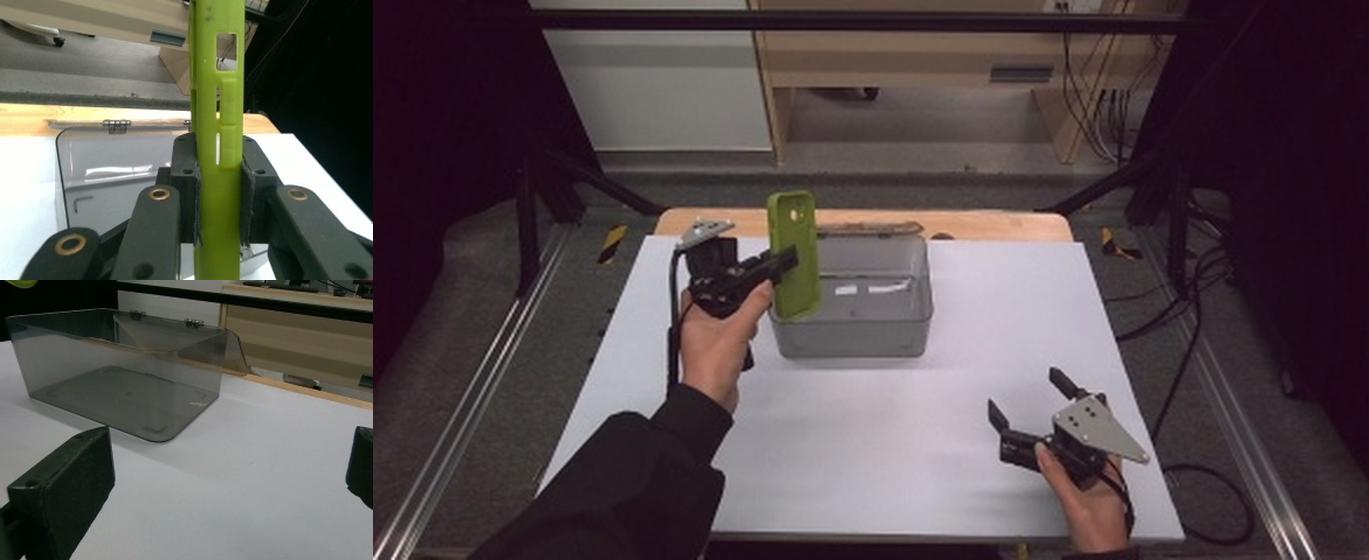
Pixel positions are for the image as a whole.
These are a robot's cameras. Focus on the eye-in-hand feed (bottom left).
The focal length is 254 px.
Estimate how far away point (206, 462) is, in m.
0.25
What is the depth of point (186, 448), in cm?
26.7
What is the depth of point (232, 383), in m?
0.44
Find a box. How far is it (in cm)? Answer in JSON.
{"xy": [118, 368], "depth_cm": 24.3}
